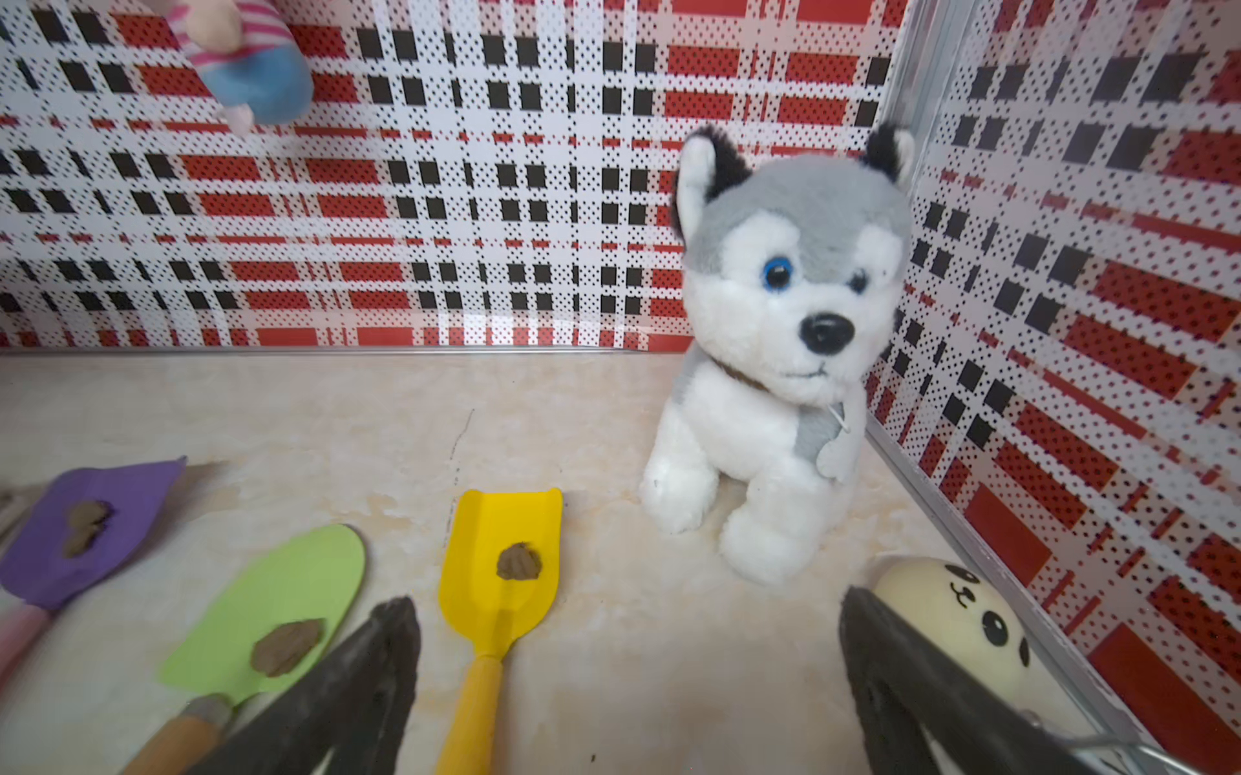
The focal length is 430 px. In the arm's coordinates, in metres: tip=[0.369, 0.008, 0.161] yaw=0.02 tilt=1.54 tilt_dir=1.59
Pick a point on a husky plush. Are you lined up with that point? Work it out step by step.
Husky plush: at (771, 334)
Going straight down, the gripper lands: below the image
Error right in the image: about 0.065 m
Error up in the image: about 0.126 m
Image right, in the arm's axes = (cos(yaw), sin(yaw)) = (cos(0.02), sin(0.02)) = (1.000, 0.020)
Image up, in the arm's axes = (-sin(yaw), cos(yaw)) = (-0.020, 1.000)
Move = error right * image right + error up * image up = 0.065 * (1.000, 0.020) + 0.126 * (-0.020, 1.000) = (0.062, 0.127) m
Target = tip + move = (0.369, 0.008) + (0.062, 0.127) = (0.431, 0.135) m
Length of the move = sqrt(0.062^2 + 0.127^2) = 0.141 m
Lined up (within 0.02 m)? 0.141 >= 0.02, so no
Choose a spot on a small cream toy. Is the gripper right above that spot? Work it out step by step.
Small cream toy: at (953, 617)
Going straight down, the gripper lands: below the image
Error right in the image: about 0.166 m
Error up in the image: about 0.080 m
Image right, in the arm's axes = (cos(yaw), sin(yaw)) = (cos(0.02), sin(0.02)) = (1.000, 0.020)
Image up, in the arm's axes = (-sin(yaw), cos(yaw)) = (-0.020, 1.000)
Move = error right * image right + error up * image up = 0.166 * (1.000, 0.020) + 0.080 * (-0.020, 1.000) = (0.164, 0.083) m
Target = tip + move = (0.369, 0.008) + (0.164, 0.083) = (0.533, 0.091) m
Length of the move = sqrt(0.164^2 + 0.083^2) = 0.184 m
Lined up (within 0.02 m)? 0.184 >= 0.02, so no
